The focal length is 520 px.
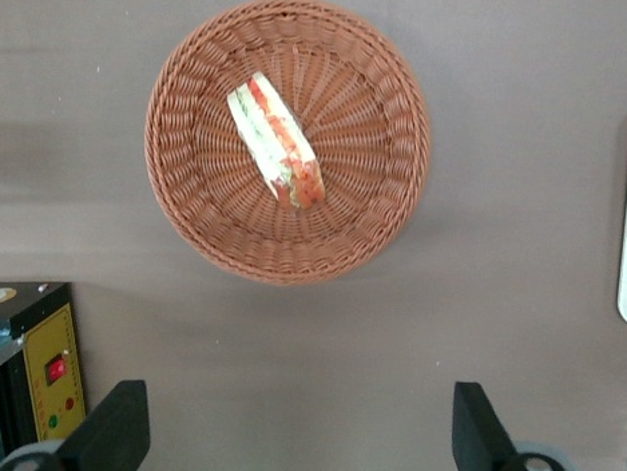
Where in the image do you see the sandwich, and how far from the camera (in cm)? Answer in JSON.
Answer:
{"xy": [274, 142], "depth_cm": 48.3}

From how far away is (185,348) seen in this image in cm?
65.8

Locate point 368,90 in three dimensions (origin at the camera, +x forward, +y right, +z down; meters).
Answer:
(0.556, 0.060, -0.157)

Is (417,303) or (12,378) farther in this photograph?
(417,303)

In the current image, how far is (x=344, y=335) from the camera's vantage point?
2.097 feet

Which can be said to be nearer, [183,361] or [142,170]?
[142,170]

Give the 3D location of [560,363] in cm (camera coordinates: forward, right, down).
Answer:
(63.0, 30.8, 15.9)

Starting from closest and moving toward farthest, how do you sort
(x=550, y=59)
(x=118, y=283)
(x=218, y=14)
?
(x=218, y=14)
(x=550, y=59)
(x=118, y=283)

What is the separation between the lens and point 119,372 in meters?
0.672

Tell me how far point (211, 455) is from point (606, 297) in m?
0.537

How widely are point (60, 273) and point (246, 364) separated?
9.87 inches

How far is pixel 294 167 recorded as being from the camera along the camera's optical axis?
47.2cm

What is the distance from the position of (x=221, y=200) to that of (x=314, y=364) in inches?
9.22

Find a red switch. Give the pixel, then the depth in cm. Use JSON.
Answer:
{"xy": [56, 368], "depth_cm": 60.7}

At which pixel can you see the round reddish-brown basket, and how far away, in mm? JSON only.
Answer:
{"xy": [179, 165], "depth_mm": 573}

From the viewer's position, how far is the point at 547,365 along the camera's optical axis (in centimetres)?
63.2

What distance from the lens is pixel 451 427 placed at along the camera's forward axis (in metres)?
0.660

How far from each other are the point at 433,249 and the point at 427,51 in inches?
8.82

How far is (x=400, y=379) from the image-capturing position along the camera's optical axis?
0.649 m

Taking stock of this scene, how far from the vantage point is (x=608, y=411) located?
2.104 ft
